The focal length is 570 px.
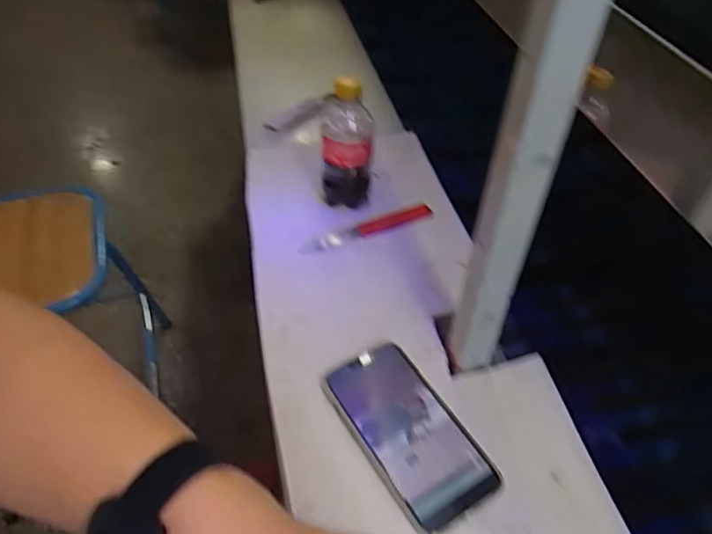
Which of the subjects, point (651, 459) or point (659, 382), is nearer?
point (651, 459)

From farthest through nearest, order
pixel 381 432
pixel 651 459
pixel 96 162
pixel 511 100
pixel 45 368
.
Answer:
1. pixel 96 162
2. pixel 651 459
3. pixel 381 432
4. pixel 511 100
5. pixel 45 368

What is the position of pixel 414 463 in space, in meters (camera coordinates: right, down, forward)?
(0.047, 0.156, 0.465)

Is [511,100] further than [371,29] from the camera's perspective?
No

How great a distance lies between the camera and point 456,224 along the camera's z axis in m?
0.654

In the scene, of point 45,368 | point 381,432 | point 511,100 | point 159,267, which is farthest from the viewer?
point 159,267

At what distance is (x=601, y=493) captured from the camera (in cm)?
45.5

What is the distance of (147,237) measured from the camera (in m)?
1.641

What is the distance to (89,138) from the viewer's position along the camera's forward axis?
6.527 feet

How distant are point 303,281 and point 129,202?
1.274 m

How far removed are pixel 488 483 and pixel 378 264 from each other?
256mm

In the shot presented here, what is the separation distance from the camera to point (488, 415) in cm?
50.9

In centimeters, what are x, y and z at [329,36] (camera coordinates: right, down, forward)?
(-5.6, -49.4, 118.9)

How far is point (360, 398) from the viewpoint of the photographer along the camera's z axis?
49.8 cm

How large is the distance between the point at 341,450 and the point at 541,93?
31.4 cm

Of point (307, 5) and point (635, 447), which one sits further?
point (307, 5)

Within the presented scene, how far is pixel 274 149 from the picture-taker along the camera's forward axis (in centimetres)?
78.1

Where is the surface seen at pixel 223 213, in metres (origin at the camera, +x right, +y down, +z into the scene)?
(-0.377, -0.156, 1.631)

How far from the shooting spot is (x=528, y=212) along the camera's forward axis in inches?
15.71

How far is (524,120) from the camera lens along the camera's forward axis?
1.139 feet

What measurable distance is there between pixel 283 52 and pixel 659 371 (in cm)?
95.7

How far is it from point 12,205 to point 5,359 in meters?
0.910

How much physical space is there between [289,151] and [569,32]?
1.680ft
